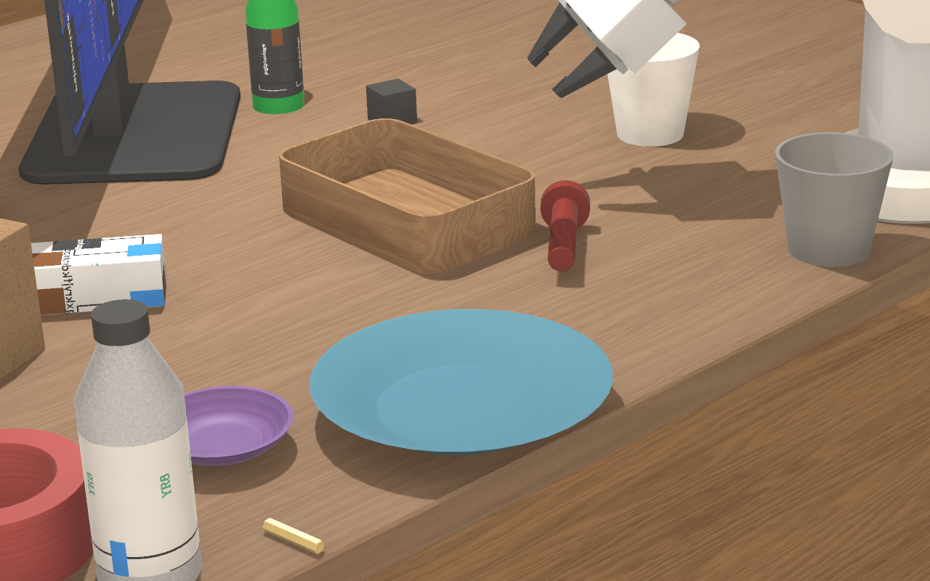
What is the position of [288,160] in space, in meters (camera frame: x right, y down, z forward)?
(-0.138, -0.101, 1.577)

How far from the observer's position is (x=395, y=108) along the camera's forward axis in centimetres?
175.7

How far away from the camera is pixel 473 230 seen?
1499mm

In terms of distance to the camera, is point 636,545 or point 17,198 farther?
point 636,545

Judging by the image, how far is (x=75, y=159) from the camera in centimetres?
169.3

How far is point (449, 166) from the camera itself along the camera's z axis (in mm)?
1616

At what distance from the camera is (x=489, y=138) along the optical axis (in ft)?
5.69

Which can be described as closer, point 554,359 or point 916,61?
point 554,359

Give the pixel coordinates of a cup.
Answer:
(655, 95)

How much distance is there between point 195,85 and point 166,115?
0.261 ft

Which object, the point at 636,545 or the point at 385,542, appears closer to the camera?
the point at 385,542

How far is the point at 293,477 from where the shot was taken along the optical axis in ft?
4.04

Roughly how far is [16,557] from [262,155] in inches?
26.08

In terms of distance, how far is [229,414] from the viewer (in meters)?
1.29

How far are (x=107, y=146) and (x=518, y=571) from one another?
2.570 feet

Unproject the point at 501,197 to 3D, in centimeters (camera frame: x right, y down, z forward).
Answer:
(2.7, -6.9, 150.9)

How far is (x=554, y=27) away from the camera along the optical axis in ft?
5.21

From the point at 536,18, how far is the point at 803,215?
2.069 feet
